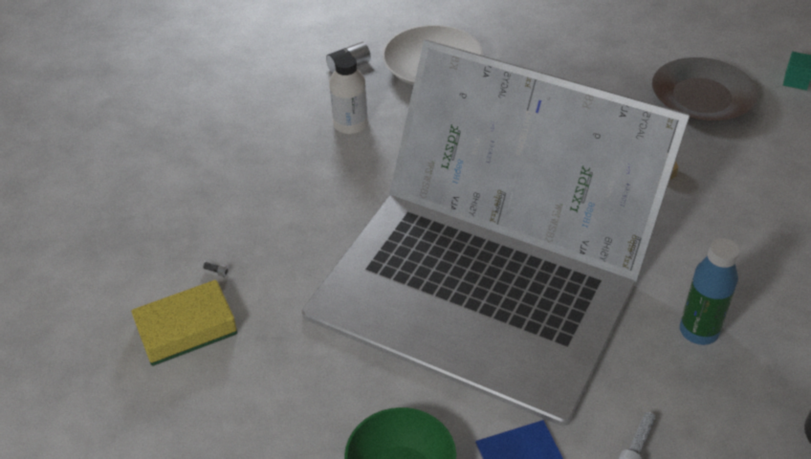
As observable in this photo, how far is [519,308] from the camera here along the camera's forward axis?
1135 millimetres

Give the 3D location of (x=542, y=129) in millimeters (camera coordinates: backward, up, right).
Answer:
(-1171, 121, 166)

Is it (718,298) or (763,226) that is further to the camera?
(763,226)

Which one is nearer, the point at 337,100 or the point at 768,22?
the point at 337,100

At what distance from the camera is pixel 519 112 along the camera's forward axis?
1179 mm

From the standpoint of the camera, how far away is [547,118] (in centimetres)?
116.6

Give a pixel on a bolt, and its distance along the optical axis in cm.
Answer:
(217, 269), 119.2 cm

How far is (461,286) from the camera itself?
3.808 ft

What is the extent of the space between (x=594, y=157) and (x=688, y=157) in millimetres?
243

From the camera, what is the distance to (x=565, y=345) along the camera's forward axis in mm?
1096

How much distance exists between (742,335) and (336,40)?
0.78m

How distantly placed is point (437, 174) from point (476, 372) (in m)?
0.29

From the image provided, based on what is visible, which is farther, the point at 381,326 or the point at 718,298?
the point at 381,326

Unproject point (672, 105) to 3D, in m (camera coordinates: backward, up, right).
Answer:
(-1.388, 0.177, 0.383)

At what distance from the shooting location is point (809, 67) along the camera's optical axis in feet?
4.61

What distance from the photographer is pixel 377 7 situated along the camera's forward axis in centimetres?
160.8

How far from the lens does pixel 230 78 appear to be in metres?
1.48

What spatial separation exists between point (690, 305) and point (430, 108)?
0.40m

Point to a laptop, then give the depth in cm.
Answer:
[506, 230], 121.8 cm
